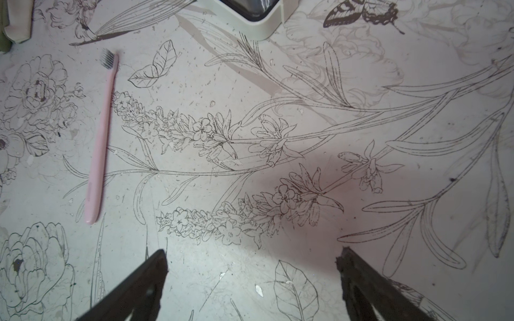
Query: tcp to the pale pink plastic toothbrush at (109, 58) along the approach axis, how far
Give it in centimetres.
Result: About 17.0 centimetres.
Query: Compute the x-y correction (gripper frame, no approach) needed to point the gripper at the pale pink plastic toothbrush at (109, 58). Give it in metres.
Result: Left by 0.166 metres, then up by 0.091 metres.
